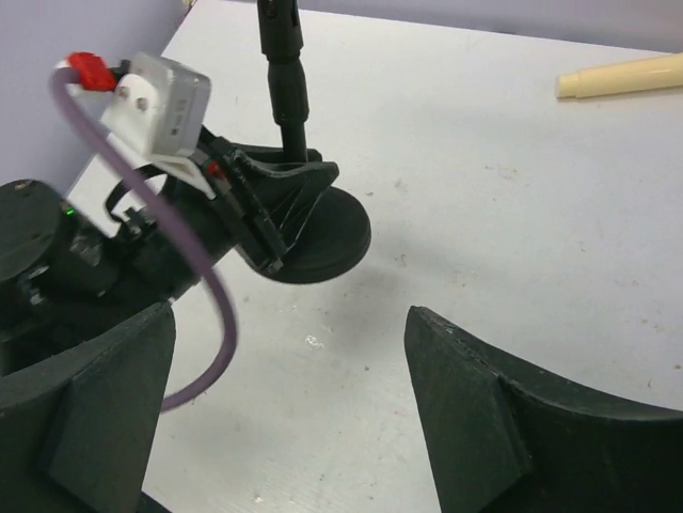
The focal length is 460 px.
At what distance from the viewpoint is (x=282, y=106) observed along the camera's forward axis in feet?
0.983

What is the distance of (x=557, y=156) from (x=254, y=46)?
1.566 ft

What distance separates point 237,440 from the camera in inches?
19.37

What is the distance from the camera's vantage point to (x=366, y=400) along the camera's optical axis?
1.590 feet

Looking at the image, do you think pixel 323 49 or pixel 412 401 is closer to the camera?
pixel 412 401

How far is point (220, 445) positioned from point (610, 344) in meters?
0.407

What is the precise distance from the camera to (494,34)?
2.093 feet

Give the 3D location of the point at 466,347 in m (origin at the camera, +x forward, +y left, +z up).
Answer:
(0.107, -0.028, -0.020)

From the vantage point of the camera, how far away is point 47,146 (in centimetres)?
68.4

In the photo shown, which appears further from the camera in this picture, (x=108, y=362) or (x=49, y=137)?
(x=49, y=137)

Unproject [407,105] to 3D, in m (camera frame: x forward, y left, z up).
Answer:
(0.622, -0.085, 0.200)

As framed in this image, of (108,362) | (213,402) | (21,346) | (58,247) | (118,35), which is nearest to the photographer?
(108,362)

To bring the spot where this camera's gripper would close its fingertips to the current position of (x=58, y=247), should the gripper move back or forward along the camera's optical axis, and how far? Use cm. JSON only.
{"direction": "forward", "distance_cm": 5.5}

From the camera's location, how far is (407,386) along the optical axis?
48.2 cm

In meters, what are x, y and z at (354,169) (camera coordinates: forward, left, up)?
(0.599, -0.016, 0.112)

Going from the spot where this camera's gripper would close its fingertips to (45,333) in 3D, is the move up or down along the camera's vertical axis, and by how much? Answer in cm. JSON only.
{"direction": "down", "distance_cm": 2.3}

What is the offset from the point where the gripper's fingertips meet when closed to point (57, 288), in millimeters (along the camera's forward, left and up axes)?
(64, 121, 3)

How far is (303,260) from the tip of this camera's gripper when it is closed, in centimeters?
23.3

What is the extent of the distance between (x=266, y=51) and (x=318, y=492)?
0.401 m

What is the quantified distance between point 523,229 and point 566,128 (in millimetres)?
139

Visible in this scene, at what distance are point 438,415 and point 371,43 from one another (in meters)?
0.659

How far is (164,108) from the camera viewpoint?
0.214 metres

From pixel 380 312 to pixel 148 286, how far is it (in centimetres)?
30.0

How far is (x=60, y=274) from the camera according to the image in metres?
0.209

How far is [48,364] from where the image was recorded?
86 mm

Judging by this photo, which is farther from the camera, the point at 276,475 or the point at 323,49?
the point at 323,49

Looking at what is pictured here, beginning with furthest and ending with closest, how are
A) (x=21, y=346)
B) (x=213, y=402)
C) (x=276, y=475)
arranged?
(x=213, y=402)
(x=276, y=475)
(x=21, y=346)
